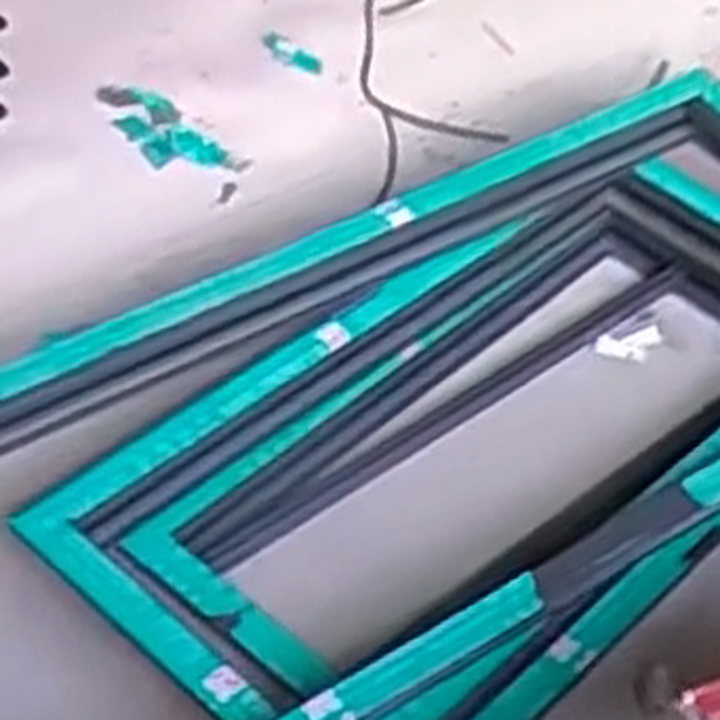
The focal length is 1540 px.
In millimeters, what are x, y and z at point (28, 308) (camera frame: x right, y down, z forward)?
(-440, -67, 2098)

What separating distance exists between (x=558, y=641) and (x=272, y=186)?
35.79 inches

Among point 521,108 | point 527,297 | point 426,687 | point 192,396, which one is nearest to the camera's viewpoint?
point 426,687

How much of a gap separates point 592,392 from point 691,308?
196mm

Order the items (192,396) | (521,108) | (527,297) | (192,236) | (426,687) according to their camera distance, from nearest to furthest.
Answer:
(426,687) → (192,396) → (527,297) → (192,236) → (521,108)

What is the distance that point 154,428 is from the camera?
1.702 metres

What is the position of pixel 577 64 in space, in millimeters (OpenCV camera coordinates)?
(347, -469, 2467)

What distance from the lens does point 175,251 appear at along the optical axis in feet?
7.039

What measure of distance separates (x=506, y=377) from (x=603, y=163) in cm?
31.6

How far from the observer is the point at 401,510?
5.813ft

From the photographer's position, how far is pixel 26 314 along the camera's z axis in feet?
6.871

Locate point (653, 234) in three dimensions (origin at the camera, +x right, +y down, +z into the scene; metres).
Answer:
(0.383, -0.163, 2.000)

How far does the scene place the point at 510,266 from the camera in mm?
1940

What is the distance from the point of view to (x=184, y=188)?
2.187m

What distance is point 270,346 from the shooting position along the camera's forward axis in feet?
5.869

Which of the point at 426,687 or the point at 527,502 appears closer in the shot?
the point at 426,687

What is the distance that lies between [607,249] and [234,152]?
605 millimetres

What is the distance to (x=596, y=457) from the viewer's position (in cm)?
184.5

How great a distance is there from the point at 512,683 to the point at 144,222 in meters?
0.926

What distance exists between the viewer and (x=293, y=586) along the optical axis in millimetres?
1738

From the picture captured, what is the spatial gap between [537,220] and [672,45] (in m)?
0.663

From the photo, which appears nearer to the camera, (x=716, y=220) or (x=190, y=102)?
(x=716, y=220)

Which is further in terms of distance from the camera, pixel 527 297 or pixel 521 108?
pixel 521 108
